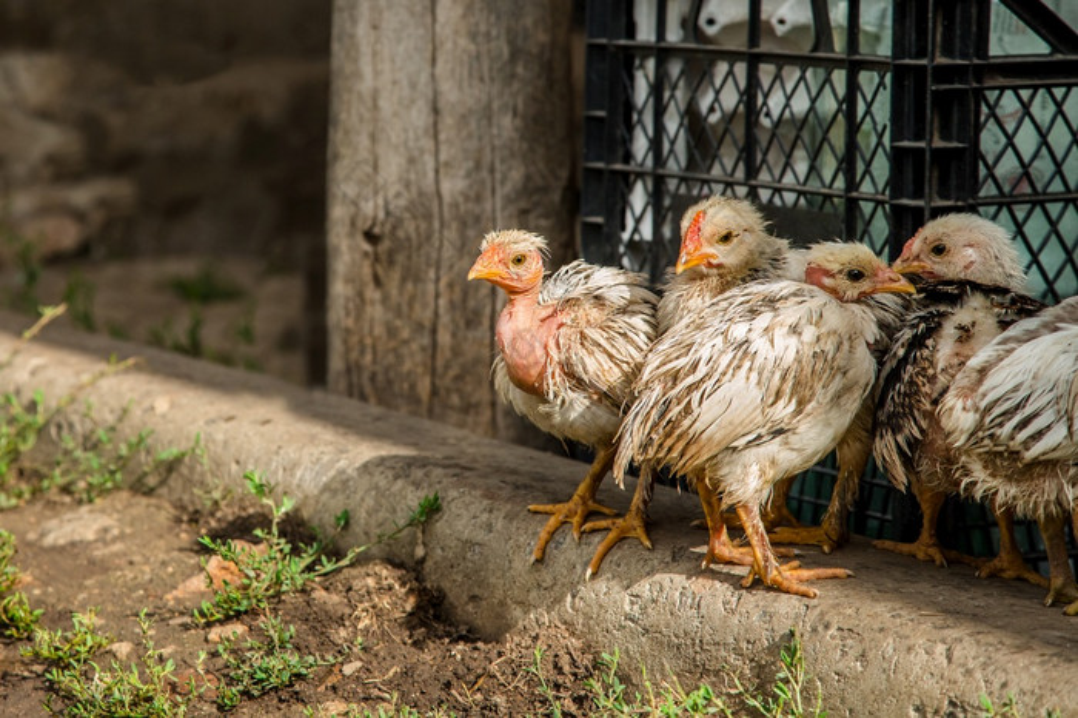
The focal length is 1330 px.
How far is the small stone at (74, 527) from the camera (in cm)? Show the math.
Opposite edges: (36, 536), (120, 524)
Actual size: about 30.1 cm
Size in the image = sqrt((120 - 36)^2 + (536 - 524)^2) = 85 px
Distance from the camera = focal length * actual size / size in the image = 1330 * 30.1 / 85 = 471.0 cm
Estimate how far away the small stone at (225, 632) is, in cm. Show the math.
Opposite edges: (206, 637), (248, 626)
Actual size: about 12.7 cm
Size in the image = sqrt((248 - 206)^2 + (637 - 626)^2) = 43 px
Distance from the camera = focal length * actual size / size in the image = 1330 * 12.7 / 43 = 392.8 cm
